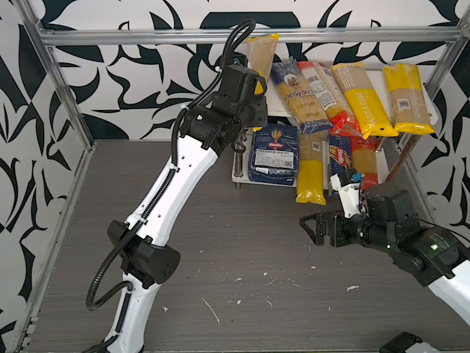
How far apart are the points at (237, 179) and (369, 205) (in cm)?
53.3
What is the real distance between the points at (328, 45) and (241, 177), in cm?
47.5
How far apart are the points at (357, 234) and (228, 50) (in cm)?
40.0
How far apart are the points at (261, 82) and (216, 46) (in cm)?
52.0
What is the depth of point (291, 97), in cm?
80.8
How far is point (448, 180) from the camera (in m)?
1.019
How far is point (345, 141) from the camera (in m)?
1.103
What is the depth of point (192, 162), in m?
0.534
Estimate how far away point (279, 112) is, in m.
0.817
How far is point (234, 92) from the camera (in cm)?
56.4
